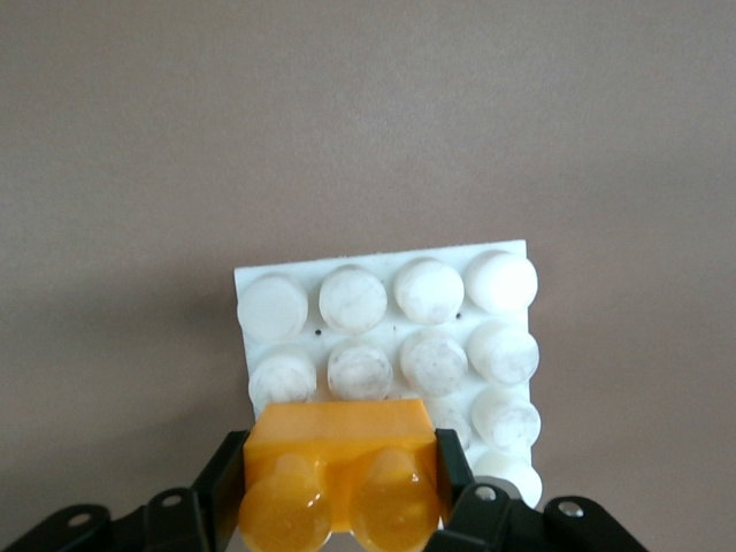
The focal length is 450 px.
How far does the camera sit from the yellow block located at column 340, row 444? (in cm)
13.8 cm.
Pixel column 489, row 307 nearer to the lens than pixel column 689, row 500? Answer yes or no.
Yes.
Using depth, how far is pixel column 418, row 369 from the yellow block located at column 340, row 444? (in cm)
5.6 cm.
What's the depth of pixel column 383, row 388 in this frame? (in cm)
18.2 cm.
